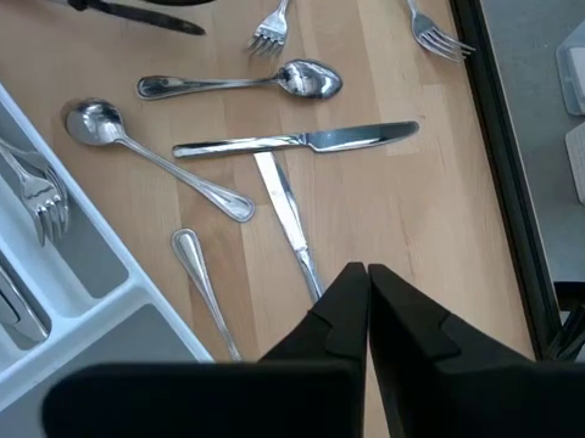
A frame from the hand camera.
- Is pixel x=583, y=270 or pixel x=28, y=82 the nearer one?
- Pixel x=28, y=82
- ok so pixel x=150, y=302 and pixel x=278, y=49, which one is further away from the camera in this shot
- Pixel x=278, y=49
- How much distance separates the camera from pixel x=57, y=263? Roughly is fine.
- 315 millimeters
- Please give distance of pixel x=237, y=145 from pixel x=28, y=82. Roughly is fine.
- 179 millimeters
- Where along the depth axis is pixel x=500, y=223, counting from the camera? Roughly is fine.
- 360 millimeters
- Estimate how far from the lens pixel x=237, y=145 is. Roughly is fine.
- 350 millimeters
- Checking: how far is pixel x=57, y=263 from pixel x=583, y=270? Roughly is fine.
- 1477 millimeters
